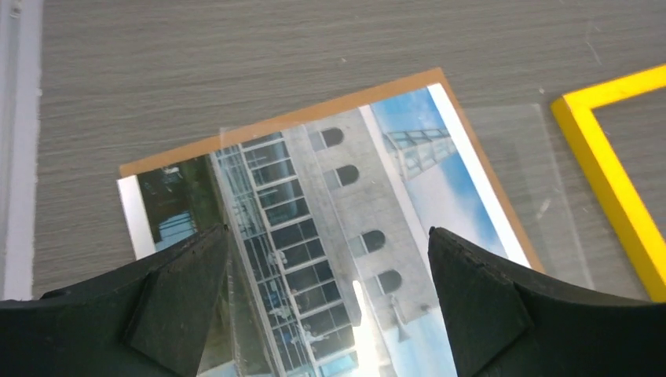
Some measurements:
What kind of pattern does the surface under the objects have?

Streaky wood grain

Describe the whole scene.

A printed picture of a building lies on a brown backing board, with a clear sheet lying partly over it, on a grey surface. Part of a yellow frame shows at the right, and a pale strip runs down the left edge. Two black gripper fingers reach in from the bottom.

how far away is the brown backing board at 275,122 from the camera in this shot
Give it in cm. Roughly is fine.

30 centimetres

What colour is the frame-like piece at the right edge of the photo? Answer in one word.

Yellow

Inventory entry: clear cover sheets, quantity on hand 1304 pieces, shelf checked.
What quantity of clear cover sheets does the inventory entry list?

The entry lists 1304 pieces on hand.

